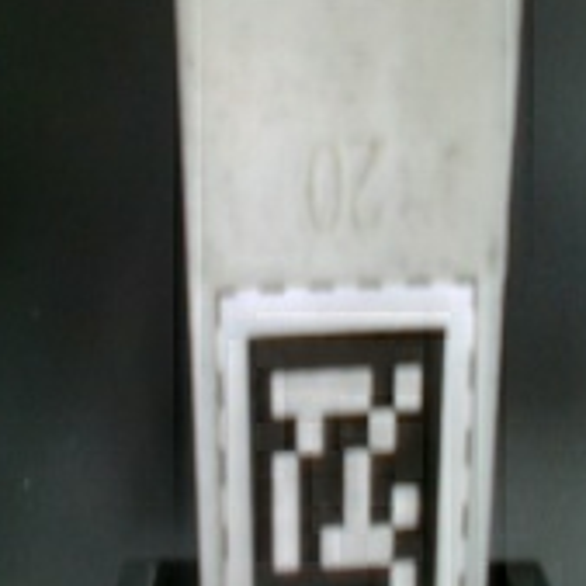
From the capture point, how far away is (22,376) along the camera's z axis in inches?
4.01

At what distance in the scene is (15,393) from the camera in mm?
102

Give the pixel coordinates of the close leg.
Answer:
[341,133]

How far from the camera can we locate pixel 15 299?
0.327ft

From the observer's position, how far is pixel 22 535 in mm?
106
